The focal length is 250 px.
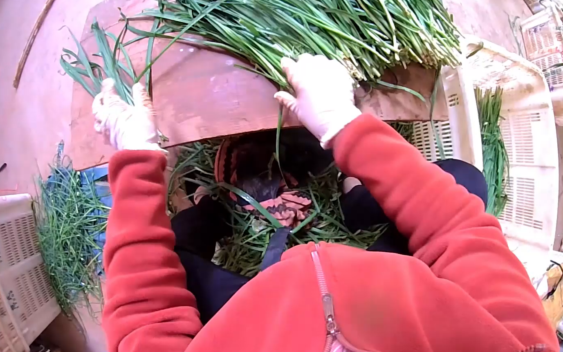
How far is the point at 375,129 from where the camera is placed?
27.8 cm

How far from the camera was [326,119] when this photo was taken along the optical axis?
0.291 meters

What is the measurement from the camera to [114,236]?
234 millimetres

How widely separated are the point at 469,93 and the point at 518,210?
592mm

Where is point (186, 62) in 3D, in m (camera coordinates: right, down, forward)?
(-0.169, -0.205, 0.394)

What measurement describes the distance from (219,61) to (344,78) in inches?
8.77

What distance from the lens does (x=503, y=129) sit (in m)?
0.664

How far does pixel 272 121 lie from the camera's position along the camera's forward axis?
40.6 centimetres

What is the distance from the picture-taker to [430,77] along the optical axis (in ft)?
1.348

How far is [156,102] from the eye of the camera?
395 millimetres

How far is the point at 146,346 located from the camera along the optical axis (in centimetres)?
17.2

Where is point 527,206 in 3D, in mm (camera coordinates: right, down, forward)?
(867, 73, 560)

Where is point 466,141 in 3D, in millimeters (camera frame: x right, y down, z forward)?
(404, -91, 440)

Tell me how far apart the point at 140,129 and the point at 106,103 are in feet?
0.276

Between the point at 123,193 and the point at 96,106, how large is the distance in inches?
6.11

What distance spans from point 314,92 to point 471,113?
37.5cm

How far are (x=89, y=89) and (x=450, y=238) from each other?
2.146ft

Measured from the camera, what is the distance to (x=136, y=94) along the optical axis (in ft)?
0.964
